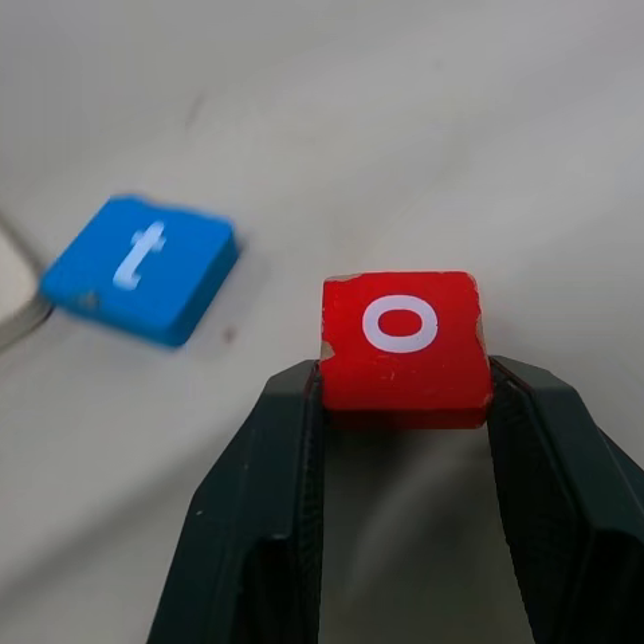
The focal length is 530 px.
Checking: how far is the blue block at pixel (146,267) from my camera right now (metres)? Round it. 0.11 m
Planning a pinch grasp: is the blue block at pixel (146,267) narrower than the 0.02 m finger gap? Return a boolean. False
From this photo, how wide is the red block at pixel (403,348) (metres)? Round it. 0.03 m
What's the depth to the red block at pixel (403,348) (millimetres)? 93 mm
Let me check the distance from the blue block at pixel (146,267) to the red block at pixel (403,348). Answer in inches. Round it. 2 in
